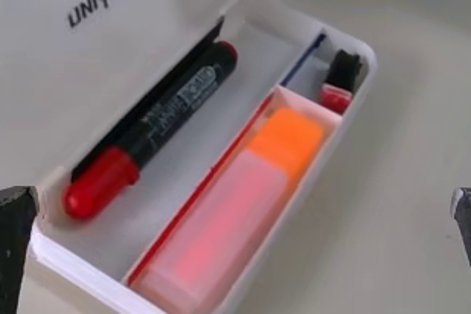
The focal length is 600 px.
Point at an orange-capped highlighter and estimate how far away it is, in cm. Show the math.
Location: (186, 279)
Endpoints: (205, 190), (265, 235)
Span in the image = sqrt((265 - 205)**2 + (235 - 190)**2) = 75 px
True span ~ 3.1 cm
Depth = focal length * true span / span in the image = 600 * 3.1 / 75 = 24.8 cm
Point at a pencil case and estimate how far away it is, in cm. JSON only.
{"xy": [55, 54], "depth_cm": 23.9}
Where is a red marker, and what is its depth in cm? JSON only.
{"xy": [116, 169], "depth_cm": 24.9}
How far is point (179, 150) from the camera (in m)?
0.280
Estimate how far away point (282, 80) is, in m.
0.308
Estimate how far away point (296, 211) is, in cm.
26.6
